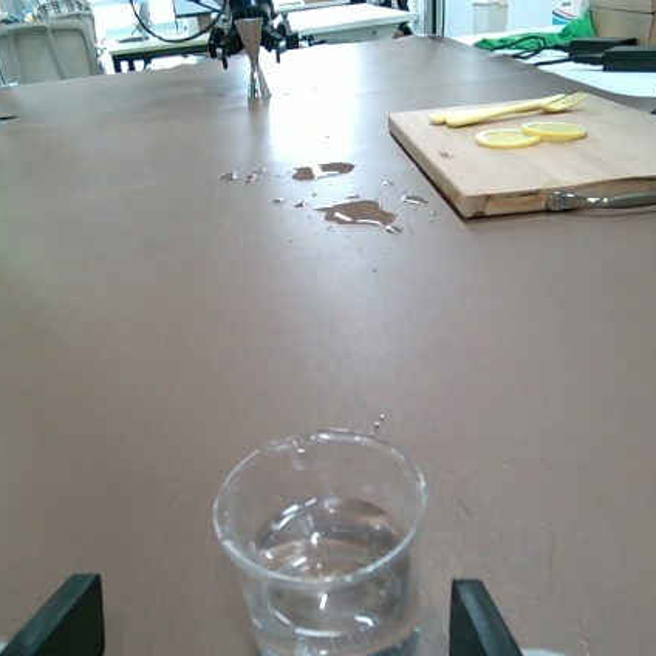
1. How far does the cup at (319,511) sit to either side of the jaws in centimetres? Use a full sentence.
The side-to-side move that centers the gripper on the cup at (319,511) is 1.1 centimeters right.
2. For the gripper to line up with the cup at (319,511), what vertical move in the gripper's own frame is needed in centimetres? Use a full sentence.
In the gripper frame, the cup at (319,511)'s up/down displacement from the approach line is 1.4 centimeters up.
3. Report the depth value at the cup at (319,511). Give it in centimetres. Use a full sentence.
The cup at (319,511) appears at a camera distance of 18.8 centimeters.
